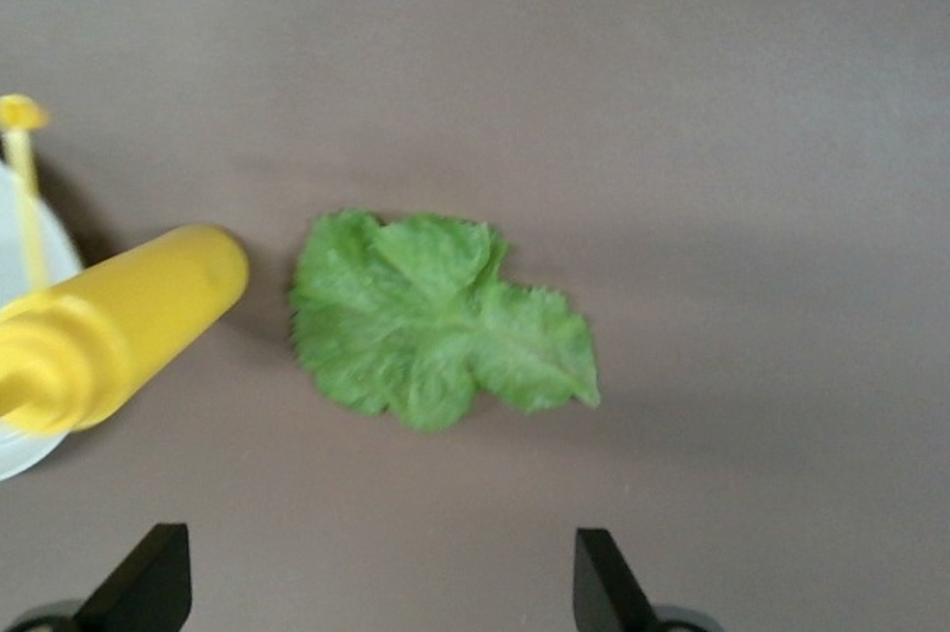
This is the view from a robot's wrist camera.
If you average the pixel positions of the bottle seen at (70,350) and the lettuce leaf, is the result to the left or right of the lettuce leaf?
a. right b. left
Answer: b
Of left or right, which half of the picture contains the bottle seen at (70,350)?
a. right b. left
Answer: b
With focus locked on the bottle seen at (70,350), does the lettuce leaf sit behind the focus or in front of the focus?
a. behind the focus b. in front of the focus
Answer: a
